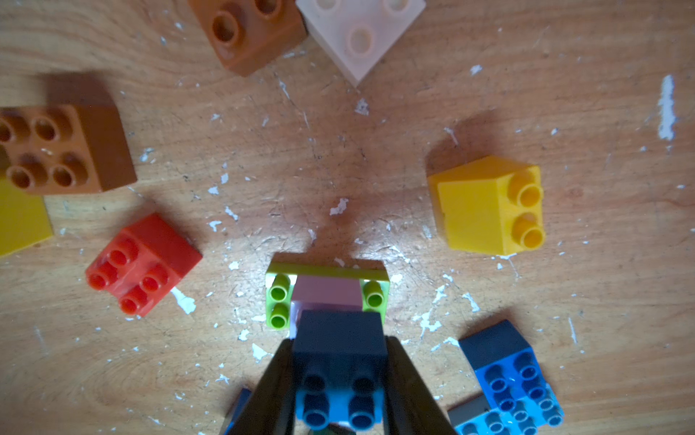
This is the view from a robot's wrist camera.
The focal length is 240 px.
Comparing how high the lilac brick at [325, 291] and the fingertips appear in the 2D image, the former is higher.
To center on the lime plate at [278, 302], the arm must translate left.
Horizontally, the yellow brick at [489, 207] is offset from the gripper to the right.
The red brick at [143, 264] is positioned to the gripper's left.
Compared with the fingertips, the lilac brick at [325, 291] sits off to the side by 0.008 meters to the left.
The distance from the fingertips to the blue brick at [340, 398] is 0.019 meters.
